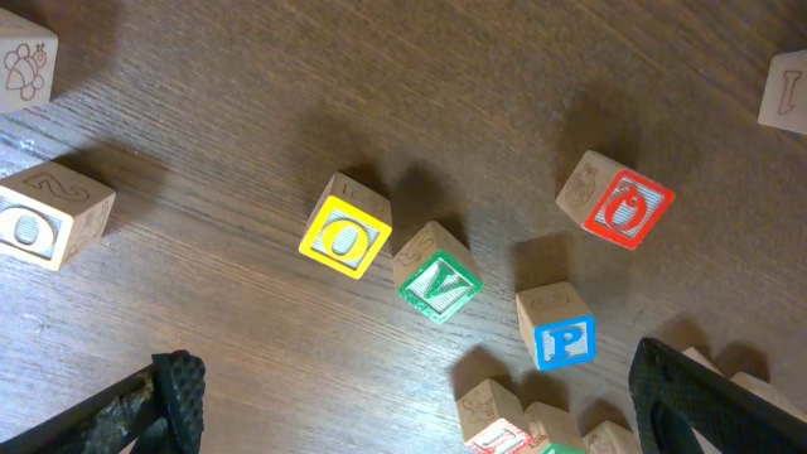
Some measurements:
1. For someone standing behind the camera and facing the same way, is the blue-faced cube seen at (556,319) to their left or right of the pale block seen at (54,202)?
right
2. If the pale block seen at (54,202) and the blue-faced cube seen at (556,319) swapped places, which way would the pale block seen at (54,202) have to move across the image, left or right?
right
